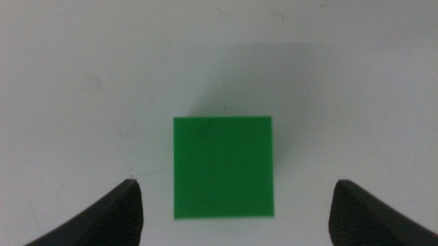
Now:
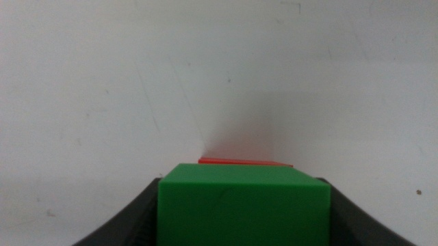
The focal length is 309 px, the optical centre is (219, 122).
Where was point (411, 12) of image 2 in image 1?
[102, 190]
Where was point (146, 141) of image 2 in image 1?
out of view
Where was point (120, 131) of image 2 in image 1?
out of view
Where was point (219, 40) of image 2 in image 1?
out of view
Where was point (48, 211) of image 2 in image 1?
out of view
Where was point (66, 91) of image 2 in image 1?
out of view
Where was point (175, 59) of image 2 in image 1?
out of view
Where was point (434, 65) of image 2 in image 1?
out of view
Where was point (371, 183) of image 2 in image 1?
out of view
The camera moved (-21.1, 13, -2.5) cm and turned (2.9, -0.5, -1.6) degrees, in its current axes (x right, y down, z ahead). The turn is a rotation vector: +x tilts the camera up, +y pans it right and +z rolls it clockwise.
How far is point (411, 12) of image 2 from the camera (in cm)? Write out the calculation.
Match in image 1: (102, 190)
Lens distortion: small
Without the rotation = (102, 190) rotated by (-2.9, 0.5, 1.6) degrees = (102, 203)
Shift in x = 102 - 411 = -309 px
Pixels from centre = 102 - 219 = -117 px
Depth = (focal length * move right - pixels from centre * move ahead) / shift = (309 * (-21.1) - (-117) * (-2.5)) / (-309) = (-6519.9 - 292.5) / (-309) = -6812.4 / (-309) = 22.0 cm
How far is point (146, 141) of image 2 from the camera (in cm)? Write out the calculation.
Match in image 1: out of view, so can't triangulate
Estimated depth ~ 20.7 cm
